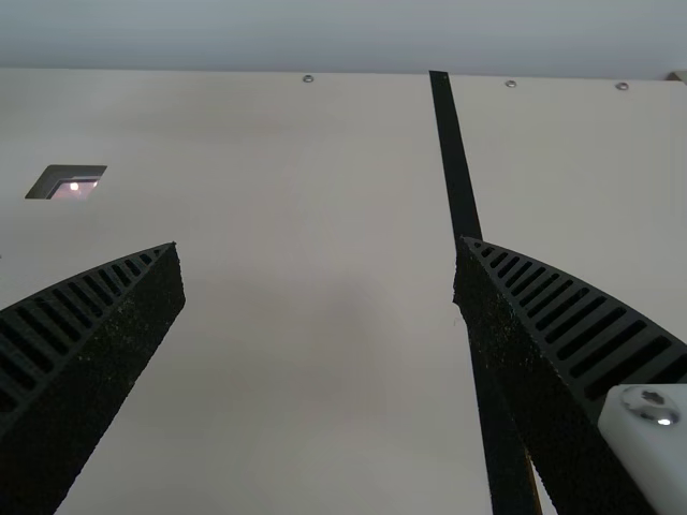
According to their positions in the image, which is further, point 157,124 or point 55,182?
point 157,124

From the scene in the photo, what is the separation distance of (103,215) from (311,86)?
0.947 ft

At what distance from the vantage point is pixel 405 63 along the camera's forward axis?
0.586 m

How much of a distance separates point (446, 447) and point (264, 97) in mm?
434

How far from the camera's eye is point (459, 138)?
0.462 metres

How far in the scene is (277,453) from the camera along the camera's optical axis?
261 mm

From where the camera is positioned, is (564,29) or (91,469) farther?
(564,29)

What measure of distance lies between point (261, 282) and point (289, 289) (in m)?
0.024

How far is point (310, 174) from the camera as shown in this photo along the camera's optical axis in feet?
1.392

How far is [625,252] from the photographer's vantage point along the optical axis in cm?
36.3

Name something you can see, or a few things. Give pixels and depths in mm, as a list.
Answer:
- scanner [70,185]: 416 mm

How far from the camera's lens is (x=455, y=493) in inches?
9.68

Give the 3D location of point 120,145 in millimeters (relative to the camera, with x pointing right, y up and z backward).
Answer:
(-242, 121, -454)

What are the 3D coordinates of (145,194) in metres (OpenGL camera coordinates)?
(-0.192, 0.060, -0.405)

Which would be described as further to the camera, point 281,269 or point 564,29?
point 564,29

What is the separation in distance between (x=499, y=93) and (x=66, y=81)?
55.2cm

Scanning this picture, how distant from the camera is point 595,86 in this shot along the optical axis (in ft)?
1.743

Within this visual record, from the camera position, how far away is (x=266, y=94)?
0.517 metres
